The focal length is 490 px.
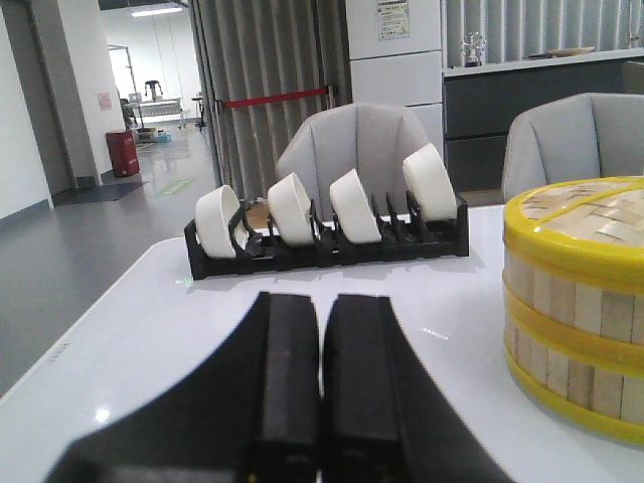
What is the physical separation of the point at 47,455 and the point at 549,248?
16.65 inches

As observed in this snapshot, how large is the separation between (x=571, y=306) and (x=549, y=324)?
1.06 inches

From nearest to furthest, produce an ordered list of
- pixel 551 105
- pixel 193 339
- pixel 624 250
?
pixel 624 250 < pixel 193 339 < pixel 551 105

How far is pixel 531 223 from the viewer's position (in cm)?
39.0

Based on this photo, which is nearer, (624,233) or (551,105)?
(624,233)

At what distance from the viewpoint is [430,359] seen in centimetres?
47.4

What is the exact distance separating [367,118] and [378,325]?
5.025 ft

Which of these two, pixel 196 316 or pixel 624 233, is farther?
pixel 196 316

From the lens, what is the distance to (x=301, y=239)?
2.395 feet

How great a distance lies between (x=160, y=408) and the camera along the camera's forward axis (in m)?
0.072

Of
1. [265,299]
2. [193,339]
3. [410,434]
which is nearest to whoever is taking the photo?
[410,434]

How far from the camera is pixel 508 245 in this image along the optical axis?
1.353ft

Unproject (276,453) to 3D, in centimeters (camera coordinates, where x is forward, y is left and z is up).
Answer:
(7.3, 0.7, -3.4)

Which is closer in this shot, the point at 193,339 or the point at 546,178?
the point at 193,339

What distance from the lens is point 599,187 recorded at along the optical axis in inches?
16.41

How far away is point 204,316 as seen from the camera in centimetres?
60.9

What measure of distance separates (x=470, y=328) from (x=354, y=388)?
0.470 meters

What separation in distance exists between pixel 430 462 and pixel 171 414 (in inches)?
1.44

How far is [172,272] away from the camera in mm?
766

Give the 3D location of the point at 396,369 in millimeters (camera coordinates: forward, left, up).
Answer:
(89, -13, -27)

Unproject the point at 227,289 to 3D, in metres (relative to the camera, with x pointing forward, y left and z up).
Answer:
(0.682, 0.131, -0.097)

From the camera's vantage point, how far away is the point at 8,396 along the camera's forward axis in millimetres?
488

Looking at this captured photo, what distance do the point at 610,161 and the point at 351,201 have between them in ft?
2.192
